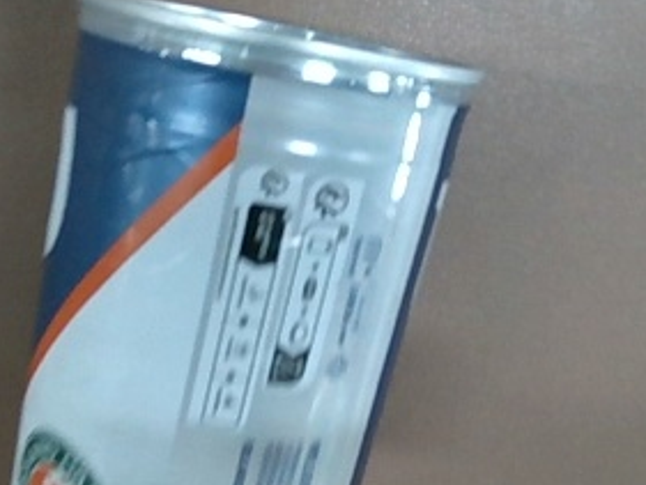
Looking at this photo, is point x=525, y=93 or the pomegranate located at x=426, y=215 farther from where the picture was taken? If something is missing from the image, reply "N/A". N/A
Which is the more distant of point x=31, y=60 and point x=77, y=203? When point x=31, y=60 and point x=77, y=203 are compared by camera distance, the farther is point x=31, y=60.
